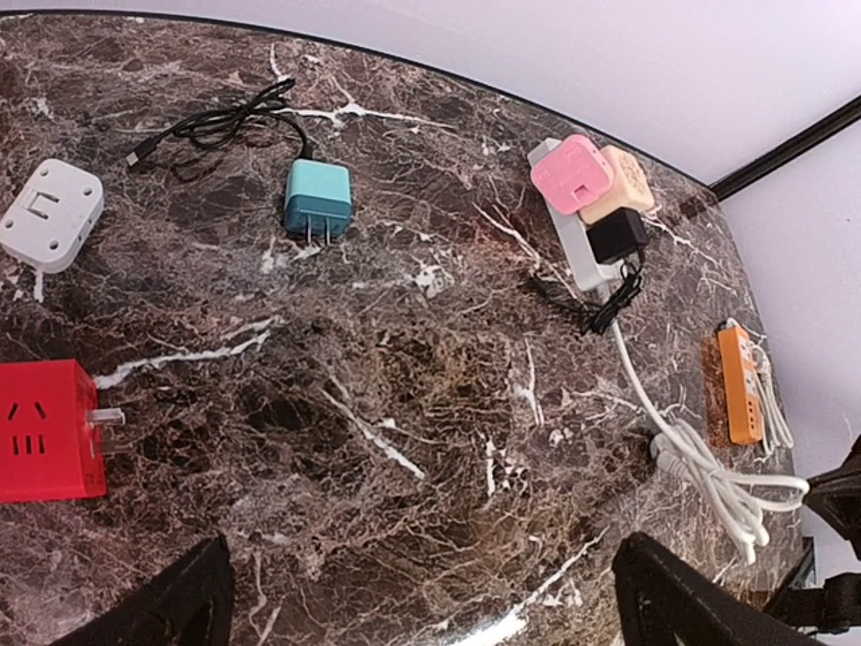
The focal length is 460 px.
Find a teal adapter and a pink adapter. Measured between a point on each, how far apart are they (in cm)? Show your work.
Teal adapter: pixel (318, 205), depth ≈ 28.3 cm
Pink adapter: pixel (575, 174), depth ≈ 37.4 cm
Offset in the image plane ≈ 20.8 cm
Depth offset = 37.4 − 28.3 = 9.1 cm
Straight-line distance = √(offset in the image plane² + depth offset²) = √(20.8² + 9.1²) = 22.7 cm
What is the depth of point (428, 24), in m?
0.405
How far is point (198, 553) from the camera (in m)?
0.080
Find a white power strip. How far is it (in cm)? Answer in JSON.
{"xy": [49, 221], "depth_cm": 20.3}
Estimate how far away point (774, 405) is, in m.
0.540
